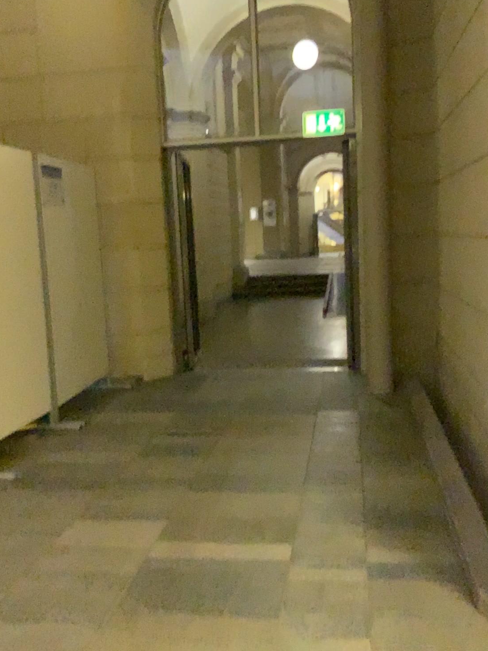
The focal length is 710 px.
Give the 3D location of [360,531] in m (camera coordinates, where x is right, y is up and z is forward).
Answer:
(0.51, -0.89, 3.11)

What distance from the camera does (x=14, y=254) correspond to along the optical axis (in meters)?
4.54

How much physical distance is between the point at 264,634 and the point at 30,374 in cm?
298

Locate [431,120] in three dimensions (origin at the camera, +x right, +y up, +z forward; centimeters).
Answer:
(128, 140, 483)

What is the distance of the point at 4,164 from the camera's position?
447 cm

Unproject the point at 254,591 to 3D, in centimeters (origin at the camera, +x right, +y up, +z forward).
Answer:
(4, -97, 263)

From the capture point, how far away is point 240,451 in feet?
14.1

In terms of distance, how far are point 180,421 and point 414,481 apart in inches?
72.5

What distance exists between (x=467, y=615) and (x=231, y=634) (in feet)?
2.62

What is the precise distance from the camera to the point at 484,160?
3.28m

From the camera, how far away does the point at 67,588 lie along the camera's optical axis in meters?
2.71

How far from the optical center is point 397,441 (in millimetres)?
4463

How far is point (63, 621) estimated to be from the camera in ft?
8.12

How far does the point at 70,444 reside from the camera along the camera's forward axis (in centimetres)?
456

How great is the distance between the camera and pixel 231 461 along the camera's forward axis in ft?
13.5

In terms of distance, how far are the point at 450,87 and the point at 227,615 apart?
10.4 feet
